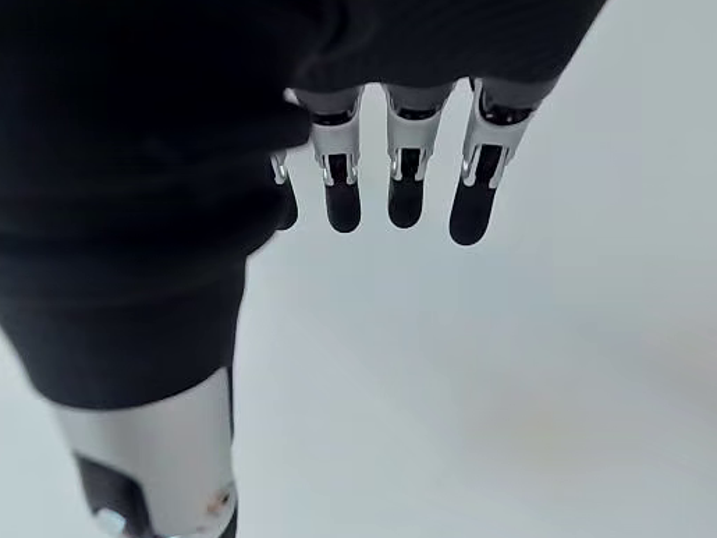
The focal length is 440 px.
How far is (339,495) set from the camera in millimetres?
341

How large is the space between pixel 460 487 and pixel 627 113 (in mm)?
338

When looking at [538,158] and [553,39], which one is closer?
[553,39]

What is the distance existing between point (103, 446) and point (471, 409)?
0.324 metres

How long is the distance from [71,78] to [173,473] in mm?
58

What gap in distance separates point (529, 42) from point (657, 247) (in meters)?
0.356

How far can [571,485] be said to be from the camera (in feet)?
1.057

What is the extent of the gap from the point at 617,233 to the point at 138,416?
1.302 feet

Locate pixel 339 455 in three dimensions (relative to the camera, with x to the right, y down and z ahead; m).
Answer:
(-0.016, 0.153, 0.350)

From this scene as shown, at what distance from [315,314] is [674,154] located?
32.5 centimetres

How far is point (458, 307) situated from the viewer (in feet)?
1.231

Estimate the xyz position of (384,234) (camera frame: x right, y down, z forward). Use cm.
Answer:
(2.4, -3.0, 40.2)

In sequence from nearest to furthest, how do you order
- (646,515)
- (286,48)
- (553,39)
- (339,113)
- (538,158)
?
(286,48), (553,39), (339,113), (646,515), (538,158)

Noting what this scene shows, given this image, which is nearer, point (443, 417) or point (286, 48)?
point (286, 48)

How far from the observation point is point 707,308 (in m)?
0.345

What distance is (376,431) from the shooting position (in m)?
0.352

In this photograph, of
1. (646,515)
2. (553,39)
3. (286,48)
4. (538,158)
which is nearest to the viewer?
(286,48)

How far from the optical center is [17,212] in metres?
0.047

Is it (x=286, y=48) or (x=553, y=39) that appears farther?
(x=553, y=39)

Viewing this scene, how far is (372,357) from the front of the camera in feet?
1.216

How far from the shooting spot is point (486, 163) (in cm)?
16.3

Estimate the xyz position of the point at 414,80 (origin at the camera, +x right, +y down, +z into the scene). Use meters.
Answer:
(0.010, -0.034, 0.085)

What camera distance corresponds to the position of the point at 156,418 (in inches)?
2.53
